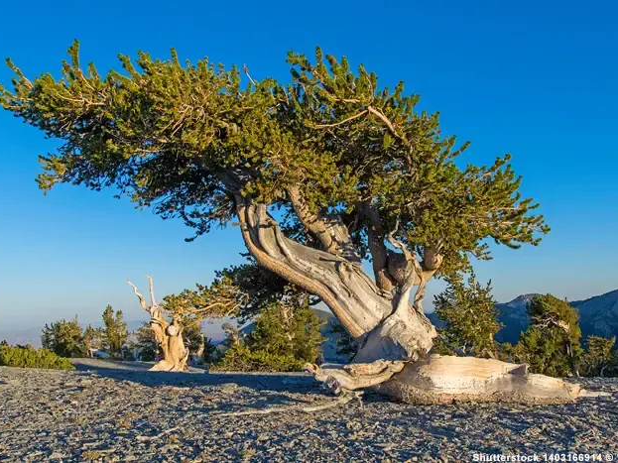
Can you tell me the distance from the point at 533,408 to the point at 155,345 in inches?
1575

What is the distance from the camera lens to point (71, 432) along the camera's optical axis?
23.5ft

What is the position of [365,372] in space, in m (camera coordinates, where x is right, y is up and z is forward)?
(1.09, -2.71, 10.08)

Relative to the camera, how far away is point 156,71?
10.3 meters

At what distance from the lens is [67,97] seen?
1118cm

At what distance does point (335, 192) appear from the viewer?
11499 millimetres

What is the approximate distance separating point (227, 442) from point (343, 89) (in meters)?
7.03

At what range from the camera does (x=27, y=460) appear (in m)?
5.77

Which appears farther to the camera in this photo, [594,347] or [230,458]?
[594,347]

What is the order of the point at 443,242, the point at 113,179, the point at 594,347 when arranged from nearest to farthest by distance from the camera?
1. the point at 443,242
2. the point at 113,179
3. the point at 594,347

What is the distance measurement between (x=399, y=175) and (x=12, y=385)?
10.3m

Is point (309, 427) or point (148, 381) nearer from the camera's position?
point (309, 427)

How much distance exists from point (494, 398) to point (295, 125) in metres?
7.13

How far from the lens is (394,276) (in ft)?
42.2

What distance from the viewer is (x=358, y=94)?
418 inches

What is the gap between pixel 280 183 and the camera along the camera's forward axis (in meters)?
11.8

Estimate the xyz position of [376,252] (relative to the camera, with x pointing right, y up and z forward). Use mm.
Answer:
(1724, -532, 13354)

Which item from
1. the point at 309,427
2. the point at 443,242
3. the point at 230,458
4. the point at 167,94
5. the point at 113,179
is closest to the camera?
the point at 230,458

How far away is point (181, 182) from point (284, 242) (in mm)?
4092

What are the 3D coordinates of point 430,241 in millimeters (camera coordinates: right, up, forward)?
(2716, -222, 11711)

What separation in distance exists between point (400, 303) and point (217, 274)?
5031 mm

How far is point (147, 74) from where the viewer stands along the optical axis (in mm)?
10395

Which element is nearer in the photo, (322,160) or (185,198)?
(322,160)
